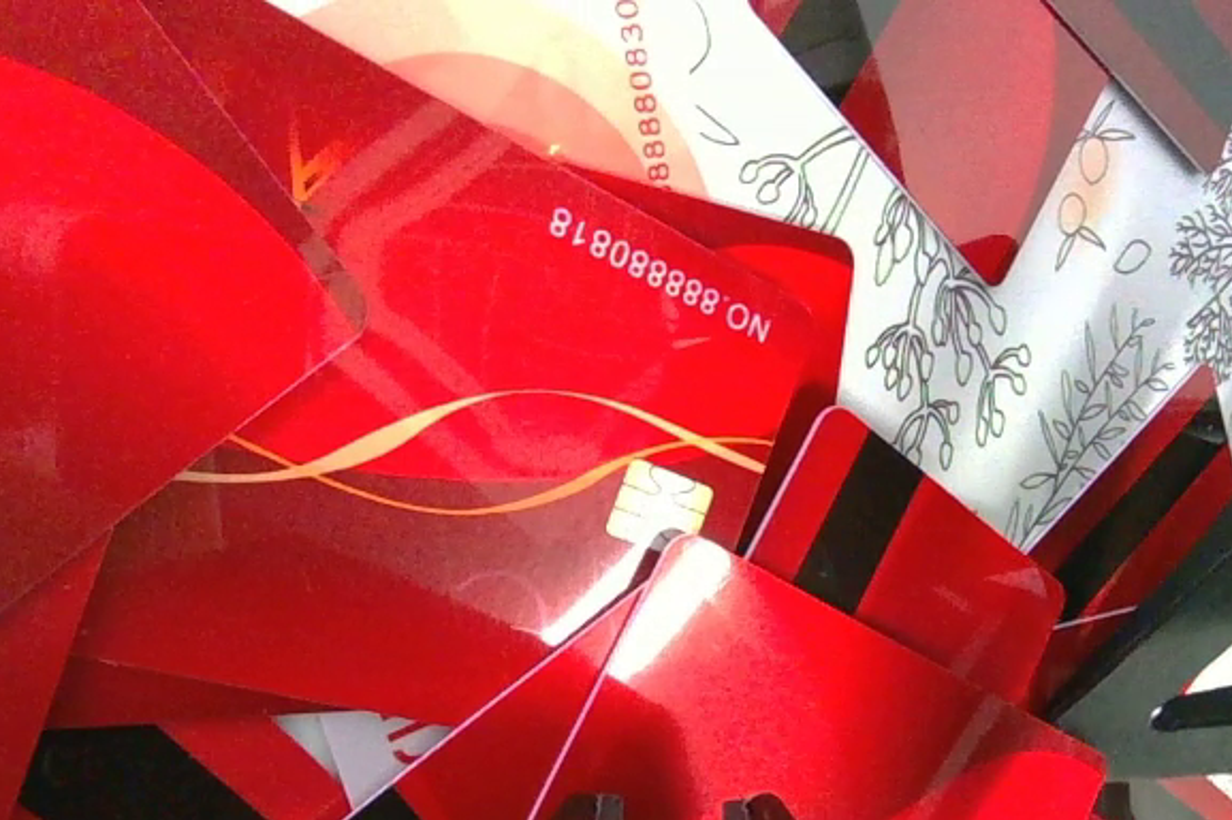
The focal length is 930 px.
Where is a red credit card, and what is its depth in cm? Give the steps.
Position in the image: (391, 543)
Edge pixels: (389, 715), (490, 132)
Apparent size = sqrt((490 - 389)^2 + (715 - 132)^2) = 592 px
True size ≈ 5.5 cm
Depth = focal length * true size / apparent size = 930 * 5.5 / 592 = 8.6 cm
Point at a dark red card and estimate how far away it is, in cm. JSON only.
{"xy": [171, 810], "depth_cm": 7.8}
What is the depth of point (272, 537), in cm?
7.8
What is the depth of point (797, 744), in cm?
10.9
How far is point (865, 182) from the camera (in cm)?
11.1
